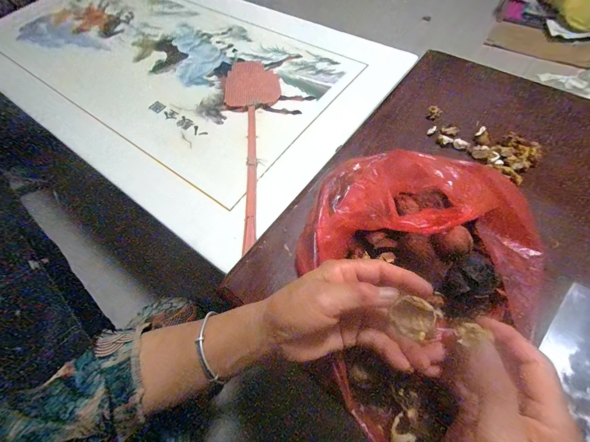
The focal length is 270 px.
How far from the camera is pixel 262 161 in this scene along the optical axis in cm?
49.7

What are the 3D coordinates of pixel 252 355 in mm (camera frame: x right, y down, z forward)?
(-36, 115, 229)

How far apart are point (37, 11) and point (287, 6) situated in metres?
1.388

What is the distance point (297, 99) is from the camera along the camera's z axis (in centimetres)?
57.5

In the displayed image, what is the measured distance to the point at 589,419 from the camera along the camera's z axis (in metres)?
0.237

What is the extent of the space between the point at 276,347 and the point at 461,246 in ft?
0.688

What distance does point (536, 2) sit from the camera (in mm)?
1290

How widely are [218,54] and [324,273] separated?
26.49 inches

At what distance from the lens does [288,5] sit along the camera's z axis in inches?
68.05

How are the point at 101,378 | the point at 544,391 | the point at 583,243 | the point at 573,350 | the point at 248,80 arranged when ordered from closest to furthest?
the point at 544,391 → the point at 101,378 → the point at 573,350 → the point at 583,243 → the point at 248,80

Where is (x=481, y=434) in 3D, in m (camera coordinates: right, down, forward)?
(0.113, 0.130, 0.162)

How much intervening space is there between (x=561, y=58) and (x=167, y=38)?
155.8cm

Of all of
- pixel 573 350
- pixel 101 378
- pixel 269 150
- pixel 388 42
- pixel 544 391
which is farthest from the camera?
pixel 388 42

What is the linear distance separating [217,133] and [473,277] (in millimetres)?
490

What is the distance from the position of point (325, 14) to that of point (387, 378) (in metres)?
2.281

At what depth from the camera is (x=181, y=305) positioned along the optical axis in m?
0.372

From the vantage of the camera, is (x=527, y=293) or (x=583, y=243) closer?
(x=527, y=293)

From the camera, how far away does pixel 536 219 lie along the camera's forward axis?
337 mm

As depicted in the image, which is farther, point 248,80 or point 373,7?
point 373,7

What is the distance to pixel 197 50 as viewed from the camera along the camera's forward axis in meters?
0.688

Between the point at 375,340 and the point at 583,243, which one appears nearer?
the point at 375,340

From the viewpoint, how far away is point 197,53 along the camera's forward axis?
68.0cm

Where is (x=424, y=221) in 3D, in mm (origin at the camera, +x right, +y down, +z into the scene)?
(101, 1, 208)
